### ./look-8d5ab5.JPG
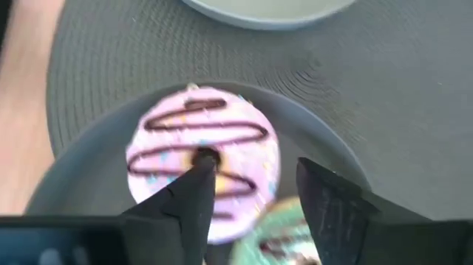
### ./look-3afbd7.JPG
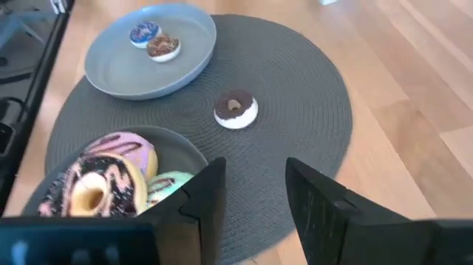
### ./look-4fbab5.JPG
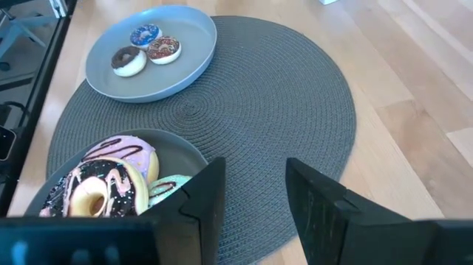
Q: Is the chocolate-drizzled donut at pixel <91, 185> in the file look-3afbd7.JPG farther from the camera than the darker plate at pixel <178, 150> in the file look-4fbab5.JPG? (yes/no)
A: No.
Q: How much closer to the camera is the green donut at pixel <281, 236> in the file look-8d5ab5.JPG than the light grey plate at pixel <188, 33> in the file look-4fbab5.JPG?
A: 25.1cm.
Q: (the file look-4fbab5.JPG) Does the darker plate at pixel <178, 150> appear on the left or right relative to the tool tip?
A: Left.
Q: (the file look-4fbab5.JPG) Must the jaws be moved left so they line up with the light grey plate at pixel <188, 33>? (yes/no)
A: Yes.
